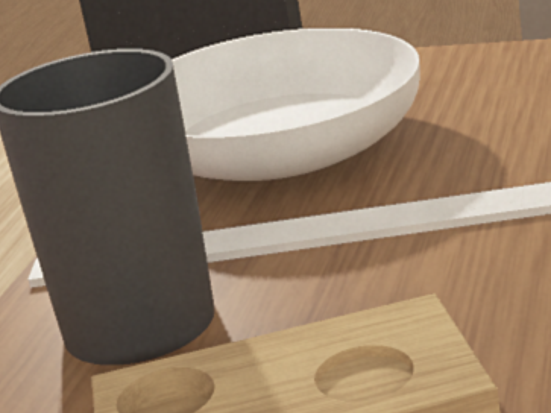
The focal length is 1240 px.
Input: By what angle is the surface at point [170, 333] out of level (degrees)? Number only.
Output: 88
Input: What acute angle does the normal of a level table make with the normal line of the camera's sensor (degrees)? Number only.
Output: 65
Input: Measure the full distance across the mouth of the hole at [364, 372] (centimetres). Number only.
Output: 2.6
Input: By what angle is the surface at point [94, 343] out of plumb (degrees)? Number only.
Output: 2
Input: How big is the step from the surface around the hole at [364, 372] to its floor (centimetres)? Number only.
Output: 0.3
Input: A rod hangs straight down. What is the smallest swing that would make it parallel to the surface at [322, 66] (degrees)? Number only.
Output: 38
